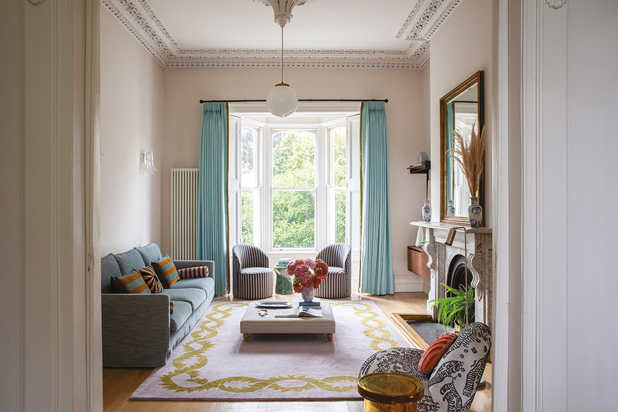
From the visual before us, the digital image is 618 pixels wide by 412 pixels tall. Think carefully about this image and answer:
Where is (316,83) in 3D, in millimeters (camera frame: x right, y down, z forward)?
(112, -1780, 5977)

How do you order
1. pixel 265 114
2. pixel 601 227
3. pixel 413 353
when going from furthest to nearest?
pixel 265 114 → pixel 413 353 → pixel 601 227

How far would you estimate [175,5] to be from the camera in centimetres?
437

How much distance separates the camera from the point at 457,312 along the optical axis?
12.2 ft

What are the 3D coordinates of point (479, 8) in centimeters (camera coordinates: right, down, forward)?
(150, -173, 363)

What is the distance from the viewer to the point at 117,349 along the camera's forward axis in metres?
3.21

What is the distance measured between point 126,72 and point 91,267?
3.66 meters

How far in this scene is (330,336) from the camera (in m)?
3.90

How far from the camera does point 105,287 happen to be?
351 centimetres

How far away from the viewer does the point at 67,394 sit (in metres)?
1.53

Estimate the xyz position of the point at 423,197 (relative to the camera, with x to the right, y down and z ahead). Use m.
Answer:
(1.67, -0.12, 6.02)

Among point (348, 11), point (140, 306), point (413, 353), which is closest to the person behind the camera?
point (413, 353)

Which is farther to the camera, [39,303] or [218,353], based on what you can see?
[218,353]

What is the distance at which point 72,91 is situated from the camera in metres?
1.53

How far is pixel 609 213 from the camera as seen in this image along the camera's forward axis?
4.86 ft

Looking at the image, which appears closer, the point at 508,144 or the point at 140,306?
the point at 508,144

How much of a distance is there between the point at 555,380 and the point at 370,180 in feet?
14.8

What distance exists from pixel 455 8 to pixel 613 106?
3.23 meters

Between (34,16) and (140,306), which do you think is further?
(140,306)

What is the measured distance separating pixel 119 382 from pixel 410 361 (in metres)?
2.07

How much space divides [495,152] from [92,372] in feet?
5.86

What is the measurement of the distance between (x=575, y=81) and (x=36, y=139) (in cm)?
198

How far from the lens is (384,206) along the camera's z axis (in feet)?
19.2
